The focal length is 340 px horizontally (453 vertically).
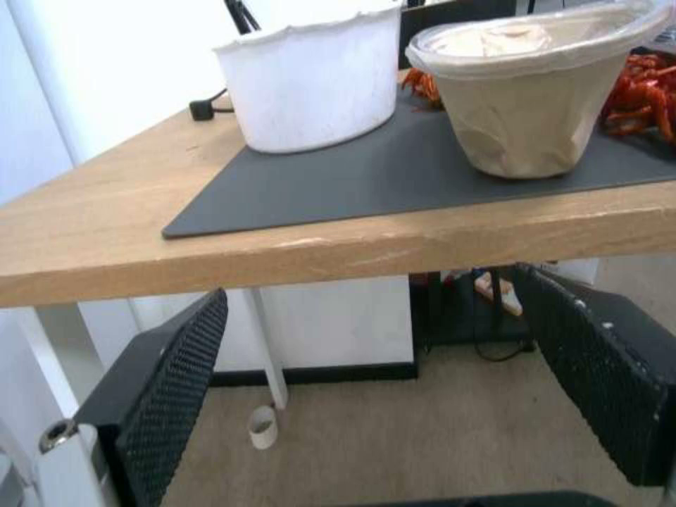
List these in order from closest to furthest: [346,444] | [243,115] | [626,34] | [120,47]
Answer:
[626,34] < [243,115] < [120,47] < [346,444]

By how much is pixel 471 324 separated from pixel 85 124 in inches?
48.41

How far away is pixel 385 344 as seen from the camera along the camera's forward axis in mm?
1094

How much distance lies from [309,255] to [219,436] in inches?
40.57

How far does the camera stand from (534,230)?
187mm

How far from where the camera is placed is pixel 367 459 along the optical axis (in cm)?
94.1

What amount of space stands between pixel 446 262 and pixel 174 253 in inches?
7.00

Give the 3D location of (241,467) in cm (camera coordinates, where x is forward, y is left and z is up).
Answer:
(99.0, 27.9, -46.1)

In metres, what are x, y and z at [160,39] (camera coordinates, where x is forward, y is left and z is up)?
(0.791, 0.414, 0.382)

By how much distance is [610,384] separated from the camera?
0.08 metres

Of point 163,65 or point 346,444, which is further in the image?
point 346,444

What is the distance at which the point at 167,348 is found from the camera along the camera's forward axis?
3.44 inches

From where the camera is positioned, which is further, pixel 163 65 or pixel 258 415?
pixel 258 415

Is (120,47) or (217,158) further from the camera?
(120,47)

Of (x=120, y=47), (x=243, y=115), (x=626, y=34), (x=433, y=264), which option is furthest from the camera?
(x=120, y=47)

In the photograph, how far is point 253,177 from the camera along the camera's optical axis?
32.1cm

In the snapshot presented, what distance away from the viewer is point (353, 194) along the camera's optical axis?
0.827 ft

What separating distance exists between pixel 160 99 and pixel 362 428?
86.8cm

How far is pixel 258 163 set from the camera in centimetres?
34.9

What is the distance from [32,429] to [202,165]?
0.80 meters

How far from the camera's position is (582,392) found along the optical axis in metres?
0.09

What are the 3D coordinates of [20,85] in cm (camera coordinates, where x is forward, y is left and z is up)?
(78.5, 73.9, 30.0)

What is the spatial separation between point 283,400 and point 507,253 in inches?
40.22
